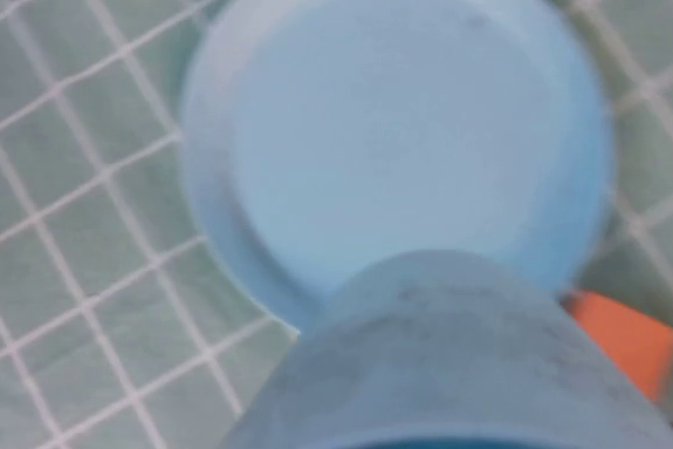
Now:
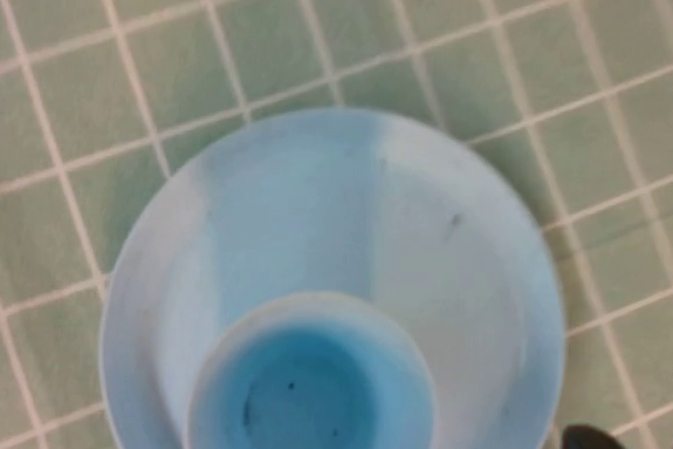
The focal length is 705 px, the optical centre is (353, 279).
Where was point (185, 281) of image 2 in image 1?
[243, 121]
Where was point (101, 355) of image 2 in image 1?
[188, 193]
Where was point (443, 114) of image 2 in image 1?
out of view
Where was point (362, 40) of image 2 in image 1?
out of view
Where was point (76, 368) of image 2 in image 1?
[173, 212]
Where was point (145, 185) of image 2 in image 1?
[193, 45]
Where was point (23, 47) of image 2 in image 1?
out of view
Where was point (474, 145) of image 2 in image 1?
out of view
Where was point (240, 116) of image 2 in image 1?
out of view
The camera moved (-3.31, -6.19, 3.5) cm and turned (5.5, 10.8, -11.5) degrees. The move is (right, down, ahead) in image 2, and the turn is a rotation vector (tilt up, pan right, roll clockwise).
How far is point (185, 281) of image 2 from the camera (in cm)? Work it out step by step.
Same point in image 1: (243, 121)
Lens distortion: small
Without the rotation = (243, 121) rotated by (-5.5, -10.8, 11.5) degrees = (134, 153)
Disparity in y = 153 − 281 = -128 px
Pixels from centre = 153 − 279 = -126 px
Depth = (focal length × move down − pixels from centre × move ahead) / disparity = (705 × (-6.19) − (-126) × 3.5) / (-128) = (-4363.95 − (-441)) / (-128) = -3922.95 / (-128) = 30.6 cm
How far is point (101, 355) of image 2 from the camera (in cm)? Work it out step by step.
Same point in image 1: (188, 193)
Lens distortion: small
Without the rotation = (188, 193) rotated by (-5.5, -10.8, 11.5) degrees = (58, 211)
Disparity in y = 211 − 355 = -144 px
Pixels from centre = 211 − 279 = -68 px
Depth = (focal length × move down − pixels from centre × move ahead) / disparity = (705 × (-6.19) − (-68) × 3.5) / (-144) = (-4363.95 − (-238)) / (-144) = -4125.95 / (-144) = 28.7 cm
